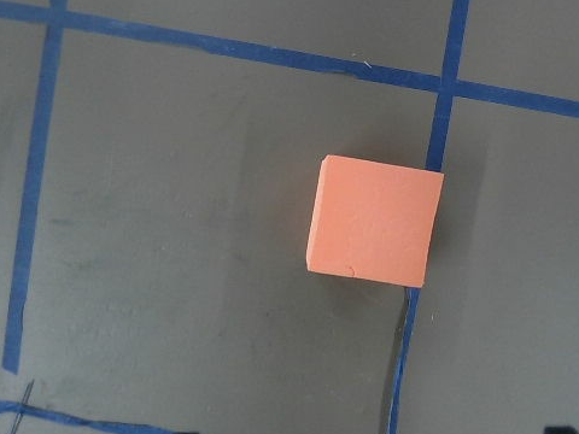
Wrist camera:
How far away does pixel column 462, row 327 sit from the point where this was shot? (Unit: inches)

~13.4 inches

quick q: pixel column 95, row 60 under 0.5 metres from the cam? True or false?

true

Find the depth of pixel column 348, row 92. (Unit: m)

~0.338 metres

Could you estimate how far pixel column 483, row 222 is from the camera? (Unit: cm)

~33.8 centimetres

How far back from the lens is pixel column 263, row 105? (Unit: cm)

~34.0 centimetres

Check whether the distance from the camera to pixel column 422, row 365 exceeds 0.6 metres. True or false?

false

